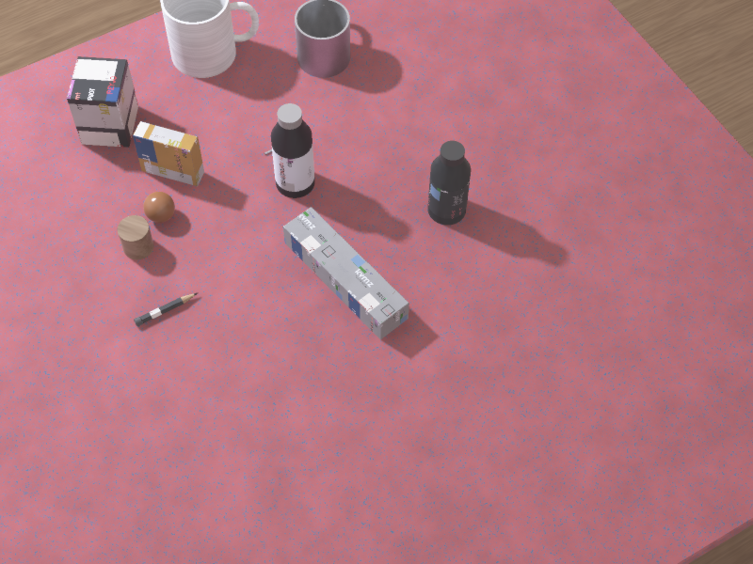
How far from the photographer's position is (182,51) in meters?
1.704

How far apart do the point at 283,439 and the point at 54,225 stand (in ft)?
1.403

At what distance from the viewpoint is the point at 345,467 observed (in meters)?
1.448

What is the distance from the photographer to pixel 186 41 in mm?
1683

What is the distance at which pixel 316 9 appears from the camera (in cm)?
173.1

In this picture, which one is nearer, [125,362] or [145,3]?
[125,362]

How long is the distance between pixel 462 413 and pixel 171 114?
1.921 feet

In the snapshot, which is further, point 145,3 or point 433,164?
point 145,3

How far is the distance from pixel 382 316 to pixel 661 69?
576mm

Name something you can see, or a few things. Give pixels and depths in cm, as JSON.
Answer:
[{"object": "bottle", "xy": [449, 184], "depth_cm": 154.5}, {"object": "mug", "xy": [204, 39], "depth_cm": 167.9}]

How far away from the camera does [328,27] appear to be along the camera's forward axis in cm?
176.3

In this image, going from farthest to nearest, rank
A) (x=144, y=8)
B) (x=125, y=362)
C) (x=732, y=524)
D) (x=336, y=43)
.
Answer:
(x=144, y=8), (x=336, y=43), (x=125, y=362), (x=732, y=524)

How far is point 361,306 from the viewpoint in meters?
1.516

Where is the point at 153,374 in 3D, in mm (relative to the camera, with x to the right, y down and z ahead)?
(-267, 111, 1507)

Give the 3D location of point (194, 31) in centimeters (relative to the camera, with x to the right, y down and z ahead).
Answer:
(-24.1, -33.2, 166.3)

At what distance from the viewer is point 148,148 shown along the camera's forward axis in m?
1.608

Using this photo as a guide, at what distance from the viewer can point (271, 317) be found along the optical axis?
1549 millimetres

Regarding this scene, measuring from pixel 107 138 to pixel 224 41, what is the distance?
206 mm
